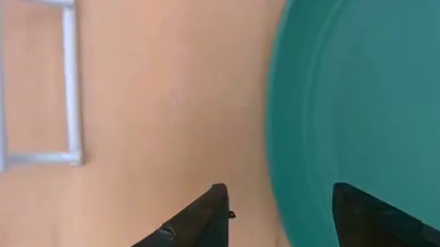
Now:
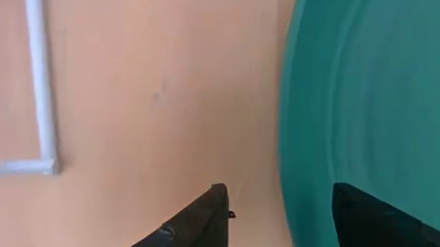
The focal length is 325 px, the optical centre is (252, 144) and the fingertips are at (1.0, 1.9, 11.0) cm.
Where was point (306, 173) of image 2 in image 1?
[289, 174]
